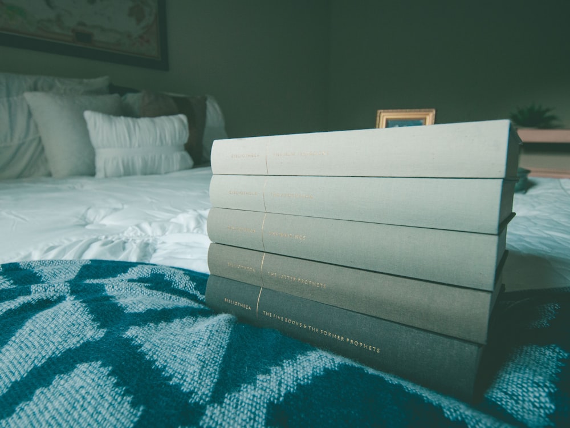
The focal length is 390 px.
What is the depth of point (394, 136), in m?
0.263
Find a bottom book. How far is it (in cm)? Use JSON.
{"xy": [356, 336], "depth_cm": 28.1}
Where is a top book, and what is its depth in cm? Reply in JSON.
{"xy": [379, 153], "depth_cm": 26.9}
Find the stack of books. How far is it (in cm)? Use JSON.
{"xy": [367, 241], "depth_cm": 27.6}
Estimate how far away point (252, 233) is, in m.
0.317
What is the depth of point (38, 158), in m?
0.962
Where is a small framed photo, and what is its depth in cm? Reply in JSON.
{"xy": [404, 117], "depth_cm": 139.7}
